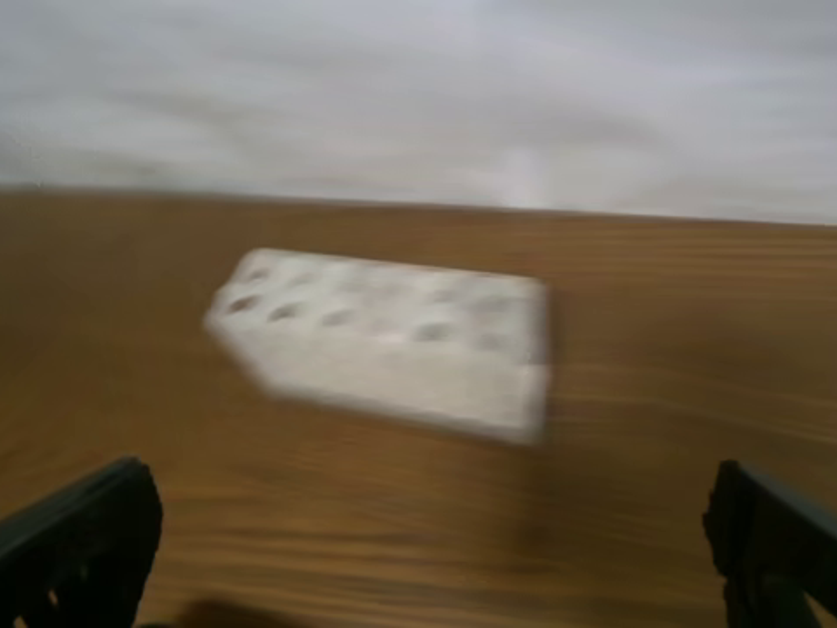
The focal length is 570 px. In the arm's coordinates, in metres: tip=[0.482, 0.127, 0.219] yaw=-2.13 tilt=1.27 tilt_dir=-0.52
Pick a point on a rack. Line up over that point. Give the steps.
Rack: pixel (382, 341)
Where the gripper would land: below the image
Offset right in the image ≈ -0.064 m
Offset up in the image ≈ 0.139 m
Image right, in the arm's axes = (cos(yaw), sin(yaw)) = (cos(-2.13), sin(-2.13)) = (-0.531, -0.848)
Image up, in the arm's axes = (-sin(yaw), cos(yaw)) = (0.848, -0.531)
Move = offset right × image right + offset up × image up = -0.064 × (-0.531, -0.848) + 0.139 × (0.848, -0.531) = (0.152, -0.020) m
Target = tip + move = (0.482, 0.127) + (0.152, -0.020) = (0.634, 0.107) m
Distance to move = √(0.152² + (-0.020)²) = 0.153 m
Lined up to begin with (within 0.02 m)? 0.153 ≥ 0.02, so no
